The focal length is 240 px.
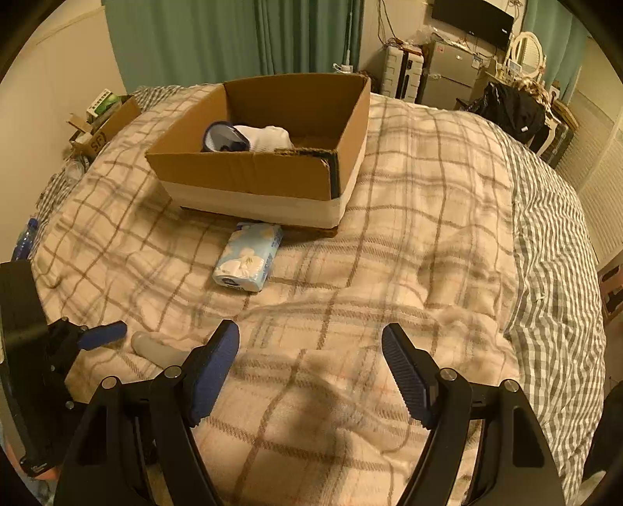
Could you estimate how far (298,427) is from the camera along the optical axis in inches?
4.56

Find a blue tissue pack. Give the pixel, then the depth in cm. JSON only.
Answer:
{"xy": [249, 260], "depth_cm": 22.5}

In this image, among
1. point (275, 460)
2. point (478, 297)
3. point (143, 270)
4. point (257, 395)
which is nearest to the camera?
point (275, 460)

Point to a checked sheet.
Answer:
(553, 233)

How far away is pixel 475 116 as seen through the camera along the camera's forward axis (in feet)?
1.07

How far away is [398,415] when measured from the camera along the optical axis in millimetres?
131

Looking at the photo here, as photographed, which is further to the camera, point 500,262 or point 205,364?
point 500,262

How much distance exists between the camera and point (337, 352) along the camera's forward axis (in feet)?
0.53

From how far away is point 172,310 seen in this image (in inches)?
8.62

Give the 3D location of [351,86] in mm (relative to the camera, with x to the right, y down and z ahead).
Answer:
(52, -227, 249)

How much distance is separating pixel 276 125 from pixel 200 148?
12.4 cm

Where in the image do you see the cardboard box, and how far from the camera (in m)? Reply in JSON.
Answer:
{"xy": [249, 171], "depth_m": 0.187}

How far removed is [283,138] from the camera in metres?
0.24

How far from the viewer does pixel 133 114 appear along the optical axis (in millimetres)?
445

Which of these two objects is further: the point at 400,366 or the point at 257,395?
the point at 257,395

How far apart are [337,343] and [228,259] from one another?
0.437 feet

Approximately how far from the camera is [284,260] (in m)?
0.24

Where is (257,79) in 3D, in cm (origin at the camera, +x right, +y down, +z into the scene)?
(-7.5, -26.0, 26.5)

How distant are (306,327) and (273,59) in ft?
8.22

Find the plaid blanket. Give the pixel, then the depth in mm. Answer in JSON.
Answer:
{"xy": [409, 233], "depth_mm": 240}

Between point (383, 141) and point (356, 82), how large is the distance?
0.322 ft
